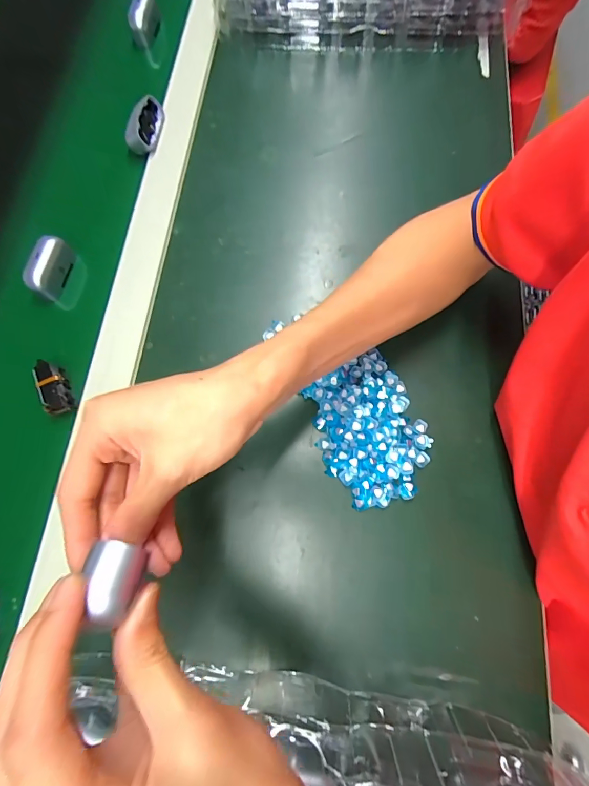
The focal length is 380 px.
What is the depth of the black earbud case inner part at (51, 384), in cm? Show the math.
Edge pixels: (40, 359), (58, 416)
Actual span ≈ 5.3 cm
Span in pixels = √((58 - 40)² + (416 - 359)²) = 60 px
Depth = focal length × actual span / span in pixels = 380 × 5.3 / 60 = 33.6 cm
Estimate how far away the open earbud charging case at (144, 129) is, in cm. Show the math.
Edge pixels: (152, 96), (134, 155)
Actual span ≈ 6.6 cm
Span in pixels = √((152 - 134)² + (155 - 96)²) = 62 px
Depth = focal length × actual span / span in pixels = 380 × 6.6 / 62 = 40.5 cm
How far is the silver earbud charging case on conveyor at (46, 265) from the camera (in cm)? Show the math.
Edge pixels: (62, 239), (36, 294)
Actual span ≈ 5.8 cm
Span in pixels = √((62 - 36)² + (294 - 239)²) = 61 px
Depth = focal length × actual span / span in pixels = 380 × 5.8 / 61 = 36.1 cm
